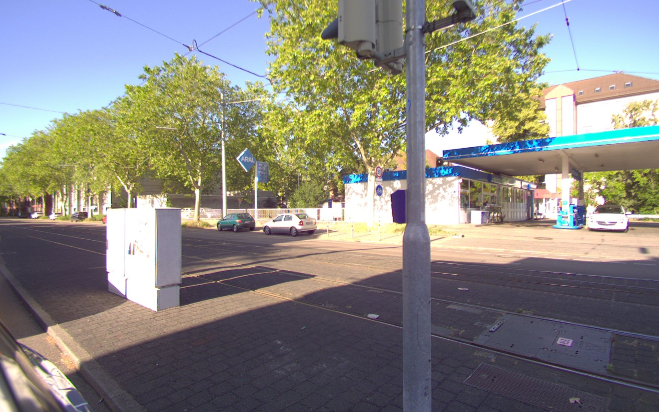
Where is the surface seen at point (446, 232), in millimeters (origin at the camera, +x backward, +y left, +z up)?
(-18100, -6464, -1432)

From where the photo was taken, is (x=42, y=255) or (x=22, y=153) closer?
(x=42, y=255)

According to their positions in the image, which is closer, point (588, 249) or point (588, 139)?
point (588, 249)

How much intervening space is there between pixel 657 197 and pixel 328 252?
43.0m

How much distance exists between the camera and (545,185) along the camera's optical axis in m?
54.8

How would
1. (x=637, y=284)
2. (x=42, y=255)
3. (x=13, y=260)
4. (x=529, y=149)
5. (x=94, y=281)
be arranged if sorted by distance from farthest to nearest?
(x=529, y=149) → (x=42, y=255) → (x=13, y=260) → (x=94, y=281) → (x=637, y=284)

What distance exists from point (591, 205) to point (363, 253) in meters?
18.8

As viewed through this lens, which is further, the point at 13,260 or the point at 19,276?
the point at 13,260

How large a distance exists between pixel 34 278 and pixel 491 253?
12542 millimetres

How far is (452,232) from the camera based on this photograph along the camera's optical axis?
61.6ft

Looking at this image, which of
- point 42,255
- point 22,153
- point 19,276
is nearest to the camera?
point 19,276

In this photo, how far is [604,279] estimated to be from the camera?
6439 mm

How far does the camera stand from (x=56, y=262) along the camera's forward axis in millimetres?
9723

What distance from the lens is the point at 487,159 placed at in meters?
23.0

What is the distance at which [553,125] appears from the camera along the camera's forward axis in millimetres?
50019

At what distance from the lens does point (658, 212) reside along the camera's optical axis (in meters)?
36.3

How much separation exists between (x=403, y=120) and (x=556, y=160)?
2728 centimetres

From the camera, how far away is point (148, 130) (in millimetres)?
28372

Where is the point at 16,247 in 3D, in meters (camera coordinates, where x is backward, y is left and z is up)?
(-14.50, 13.01, -1.73)

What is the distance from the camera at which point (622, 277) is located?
6.74 m

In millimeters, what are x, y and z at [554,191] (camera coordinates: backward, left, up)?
(-49853, -33436, 1911)

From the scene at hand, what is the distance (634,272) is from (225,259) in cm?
976

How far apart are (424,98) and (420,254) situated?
9.81 metres
